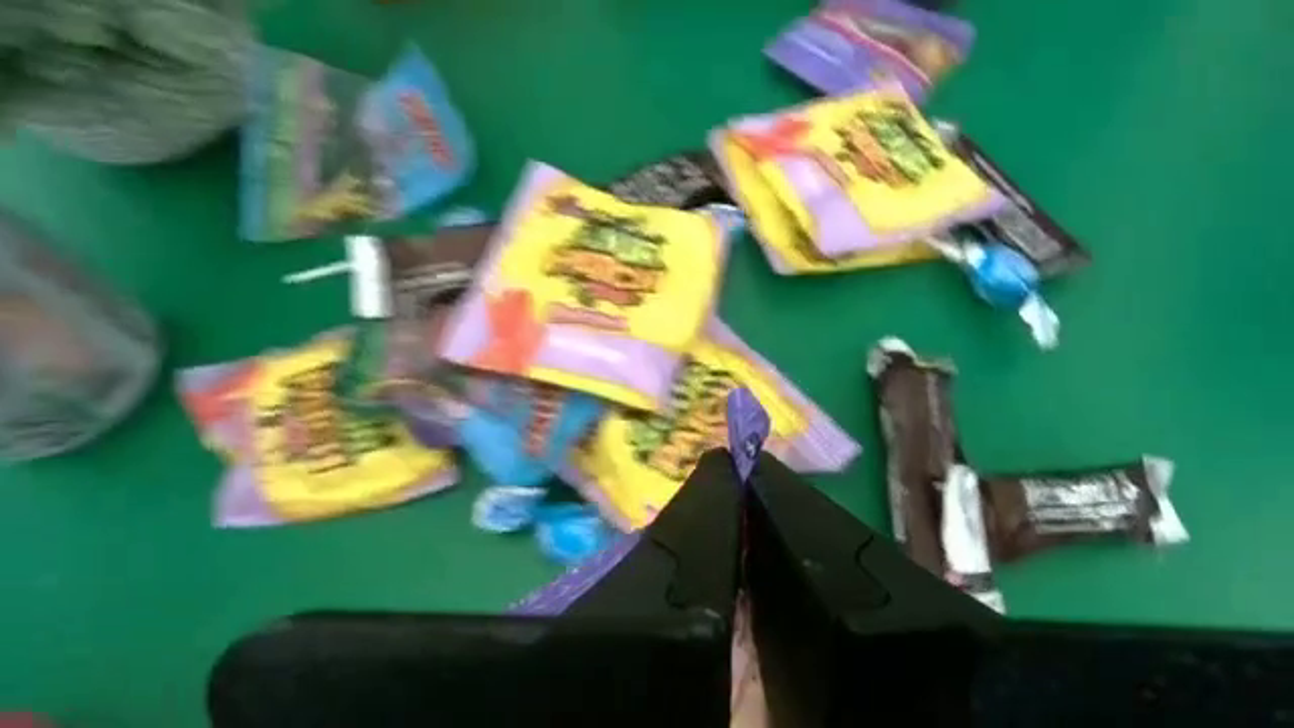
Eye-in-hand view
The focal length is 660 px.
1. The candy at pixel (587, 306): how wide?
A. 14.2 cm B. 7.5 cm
B
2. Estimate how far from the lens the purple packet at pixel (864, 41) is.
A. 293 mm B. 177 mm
A
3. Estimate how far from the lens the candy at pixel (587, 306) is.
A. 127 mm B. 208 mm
B
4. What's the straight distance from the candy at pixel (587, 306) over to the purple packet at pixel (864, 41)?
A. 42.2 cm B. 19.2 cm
B
